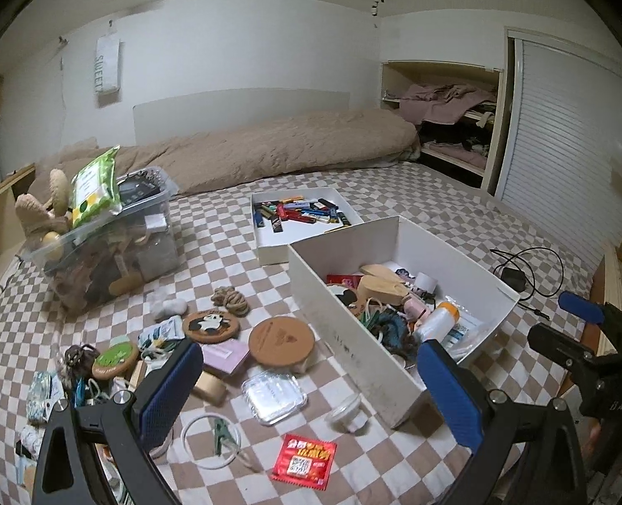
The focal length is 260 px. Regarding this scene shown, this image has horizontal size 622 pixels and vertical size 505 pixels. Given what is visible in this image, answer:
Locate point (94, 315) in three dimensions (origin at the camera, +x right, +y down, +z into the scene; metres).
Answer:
(-0.473, 0.127, 0.399)

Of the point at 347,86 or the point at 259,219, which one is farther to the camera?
the point at 347,86

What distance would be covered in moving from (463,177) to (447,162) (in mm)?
127

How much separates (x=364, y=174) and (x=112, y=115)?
121.4 cm

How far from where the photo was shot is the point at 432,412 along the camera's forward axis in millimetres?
271

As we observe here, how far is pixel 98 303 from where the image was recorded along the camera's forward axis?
42.8 centimetres

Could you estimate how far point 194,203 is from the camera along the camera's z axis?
83.6 centimetres

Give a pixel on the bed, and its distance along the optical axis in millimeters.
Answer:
(456, 199), 892 millimeters

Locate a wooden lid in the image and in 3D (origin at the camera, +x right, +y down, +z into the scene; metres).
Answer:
(281,340), at (-0.042, 0.126, 0.349)

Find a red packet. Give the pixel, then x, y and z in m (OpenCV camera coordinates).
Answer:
[304,462], at (-0.007, 0.241, 0.222)

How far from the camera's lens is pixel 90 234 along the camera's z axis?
0.360 meters

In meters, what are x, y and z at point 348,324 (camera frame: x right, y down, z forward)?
(0.045, 0.085, 0.294)

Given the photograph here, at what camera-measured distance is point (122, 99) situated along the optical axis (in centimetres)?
77.2

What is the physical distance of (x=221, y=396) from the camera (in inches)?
11.65

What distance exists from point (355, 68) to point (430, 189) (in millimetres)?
879

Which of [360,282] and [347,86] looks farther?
[347,86]

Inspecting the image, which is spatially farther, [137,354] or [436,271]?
[436,271]

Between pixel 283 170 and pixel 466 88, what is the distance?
39.39 inches

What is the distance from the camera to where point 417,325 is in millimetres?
371

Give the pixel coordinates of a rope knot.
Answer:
(229, 300)

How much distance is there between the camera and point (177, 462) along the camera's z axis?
0.667 ft
